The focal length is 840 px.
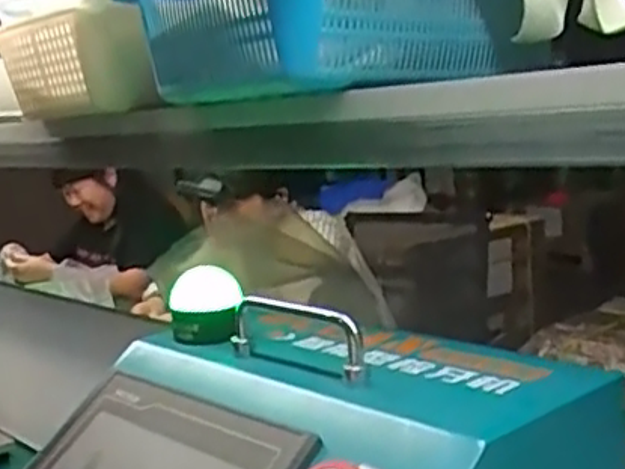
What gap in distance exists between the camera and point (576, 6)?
611mm

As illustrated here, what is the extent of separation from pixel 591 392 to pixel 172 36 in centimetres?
37.7

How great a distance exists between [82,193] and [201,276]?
1980 mm

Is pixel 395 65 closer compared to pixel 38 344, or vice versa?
pixel 395 65

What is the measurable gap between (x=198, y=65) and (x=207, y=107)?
0.109ft

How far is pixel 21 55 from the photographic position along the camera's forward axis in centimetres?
80.2

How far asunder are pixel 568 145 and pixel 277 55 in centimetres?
19.1

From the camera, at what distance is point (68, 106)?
0.762 meters

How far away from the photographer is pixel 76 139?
0.811m

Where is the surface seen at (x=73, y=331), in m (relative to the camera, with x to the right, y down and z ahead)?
(-0.321, 0.129, 1.125)

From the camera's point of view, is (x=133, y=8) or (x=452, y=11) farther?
(x=133, y=8)

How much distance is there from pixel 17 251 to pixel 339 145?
1.960 metres

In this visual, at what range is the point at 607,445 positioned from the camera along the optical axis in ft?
1.544

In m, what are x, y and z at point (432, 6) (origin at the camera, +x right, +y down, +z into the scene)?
(0.081, -0.152, 0.561)

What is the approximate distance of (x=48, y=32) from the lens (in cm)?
71.7

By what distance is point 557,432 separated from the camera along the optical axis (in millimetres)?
459

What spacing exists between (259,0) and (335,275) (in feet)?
0.917

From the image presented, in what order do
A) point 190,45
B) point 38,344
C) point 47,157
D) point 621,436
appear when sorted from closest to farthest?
point 621,436, point 190,45, point 47,157, point 38,344

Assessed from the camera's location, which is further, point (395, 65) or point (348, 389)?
point (395, 65)

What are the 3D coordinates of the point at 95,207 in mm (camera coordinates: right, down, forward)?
(-656, -82, 2531)

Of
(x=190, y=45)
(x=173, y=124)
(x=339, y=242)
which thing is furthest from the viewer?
(x=339, y=242)

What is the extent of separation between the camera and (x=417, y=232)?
2852mm

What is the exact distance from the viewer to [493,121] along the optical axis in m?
0.455
